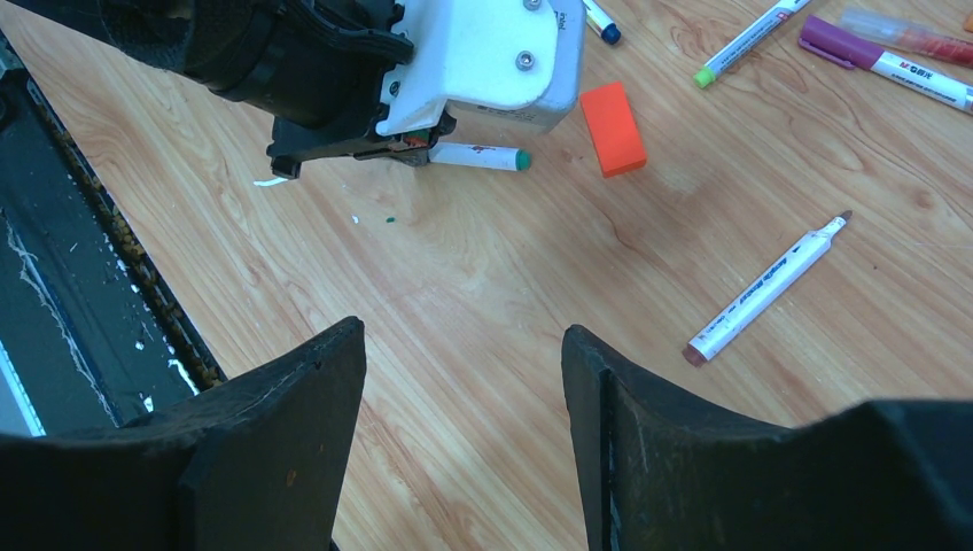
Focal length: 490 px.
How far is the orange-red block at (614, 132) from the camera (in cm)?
28.6
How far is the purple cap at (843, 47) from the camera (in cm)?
24.5
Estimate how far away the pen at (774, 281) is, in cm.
25.1
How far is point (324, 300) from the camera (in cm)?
32.0
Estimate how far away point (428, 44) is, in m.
0.16
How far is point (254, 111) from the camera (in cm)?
35.6
